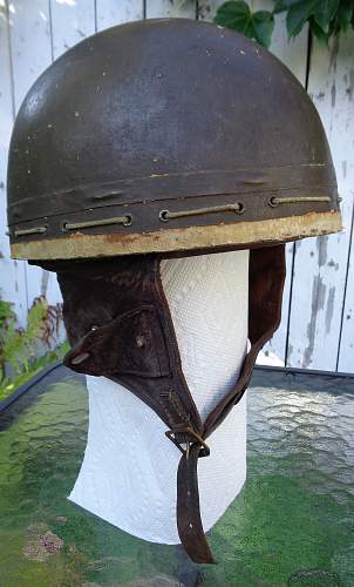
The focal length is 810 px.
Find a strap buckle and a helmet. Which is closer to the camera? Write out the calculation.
Strap buckle: at (186, 439), depth ~ 65.3 cm
Helmet: at (158, 197), depth ~ 57.2 cm
Depths: 57.2 < 65.3
Closer to the camera: helmet
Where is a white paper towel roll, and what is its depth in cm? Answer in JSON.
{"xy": [140, 432], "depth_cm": 72.4}
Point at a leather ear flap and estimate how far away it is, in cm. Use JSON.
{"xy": [123, 346], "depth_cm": 65.4}
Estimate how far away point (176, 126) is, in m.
0.57
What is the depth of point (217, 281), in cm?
68.7
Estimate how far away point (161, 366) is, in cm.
64.2
